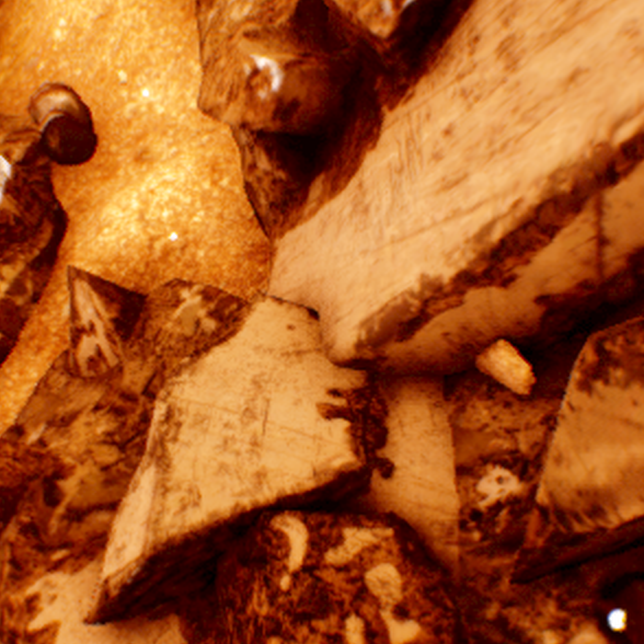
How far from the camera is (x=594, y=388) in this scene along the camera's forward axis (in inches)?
87.1

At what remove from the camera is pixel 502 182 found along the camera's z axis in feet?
9.81

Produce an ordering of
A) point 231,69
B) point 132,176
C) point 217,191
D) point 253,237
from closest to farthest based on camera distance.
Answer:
point 231,69
point 253,237
point 217,191
point 132,176

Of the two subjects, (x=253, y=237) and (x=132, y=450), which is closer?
(x=132, y=450)

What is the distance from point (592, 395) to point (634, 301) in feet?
3.62

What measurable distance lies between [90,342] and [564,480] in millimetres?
3840

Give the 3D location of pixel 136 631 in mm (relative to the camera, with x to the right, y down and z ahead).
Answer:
(-916, 1522, 3311)

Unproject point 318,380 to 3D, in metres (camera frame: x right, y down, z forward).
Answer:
(-0.03, 0.32, 3.76)

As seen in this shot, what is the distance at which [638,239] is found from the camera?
2.84 m

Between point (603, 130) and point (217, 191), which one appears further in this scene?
point (217, 191)

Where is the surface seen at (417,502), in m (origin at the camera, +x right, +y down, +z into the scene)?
(0.44, 0.88, 3.40)

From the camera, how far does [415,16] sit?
3.86m

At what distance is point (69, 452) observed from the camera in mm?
4535

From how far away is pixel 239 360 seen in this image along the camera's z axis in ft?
12.6

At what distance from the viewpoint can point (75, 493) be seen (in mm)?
4310

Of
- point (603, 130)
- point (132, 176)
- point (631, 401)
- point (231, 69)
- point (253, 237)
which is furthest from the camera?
point (132, 176)

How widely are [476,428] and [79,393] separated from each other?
3110 mm

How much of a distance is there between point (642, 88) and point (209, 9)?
16.9 feet

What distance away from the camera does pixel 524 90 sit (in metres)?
3.08

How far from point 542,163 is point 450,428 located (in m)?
1.39

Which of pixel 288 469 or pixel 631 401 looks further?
pixel 288 469

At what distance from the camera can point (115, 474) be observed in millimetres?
4409

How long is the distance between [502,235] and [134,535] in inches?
84.8
